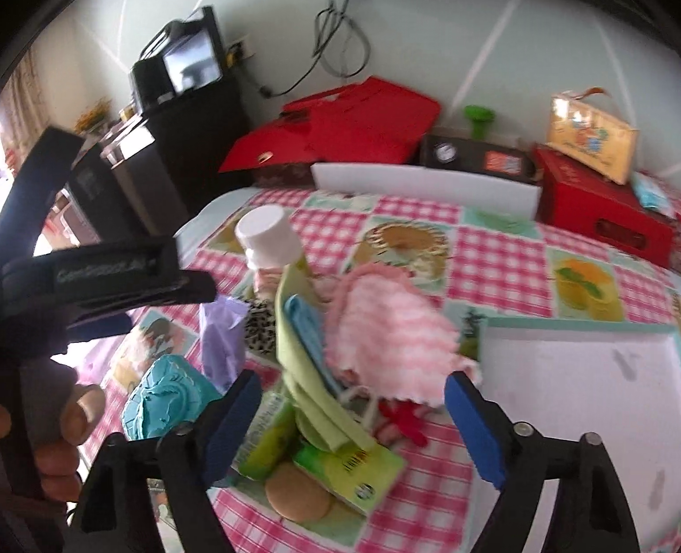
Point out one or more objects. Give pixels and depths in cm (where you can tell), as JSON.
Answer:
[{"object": "green cloth", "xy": [302, 362], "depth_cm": 17.3}, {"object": "white tray", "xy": [581, 385]}, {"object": "green biscuit box", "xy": [346, 469], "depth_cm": 14.1}, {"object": "pink cloth", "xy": [386, 327], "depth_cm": 22.2}]

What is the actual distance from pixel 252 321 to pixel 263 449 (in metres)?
0.11

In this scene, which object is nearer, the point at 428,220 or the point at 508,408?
the point at 508,408

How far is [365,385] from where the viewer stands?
17.8cm

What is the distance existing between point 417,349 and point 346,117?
16.16 inches

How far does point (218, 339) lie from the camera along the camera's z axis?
0.21 meters

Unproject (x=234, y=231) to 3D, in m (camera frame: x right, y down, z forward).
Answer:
(-0.177, -0.078, 0.427)

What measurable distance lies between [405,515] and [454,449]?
0.06 metres

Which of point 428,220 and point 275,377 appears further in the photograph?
point 428,220

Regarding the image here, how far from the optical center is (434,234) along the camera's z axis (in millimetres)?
332

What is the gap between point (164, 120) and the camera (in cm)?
49.5

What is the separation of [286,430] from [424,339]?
0.403 ft

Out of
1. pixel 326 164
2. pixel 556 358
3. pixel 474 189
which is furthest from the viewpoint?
pixel 326 164

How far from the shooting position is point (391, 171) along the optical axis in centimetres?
43.5

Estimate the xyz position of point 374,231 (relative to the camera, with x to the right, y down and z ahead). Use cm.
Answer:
(4.5, -6.0, 35.6)

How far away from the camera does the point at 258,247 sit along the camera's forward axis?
0.774 ft

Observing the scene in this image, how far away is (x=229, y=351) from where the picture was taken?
213 mm

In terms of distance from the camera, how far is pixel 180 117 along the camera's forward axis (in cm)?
52.9
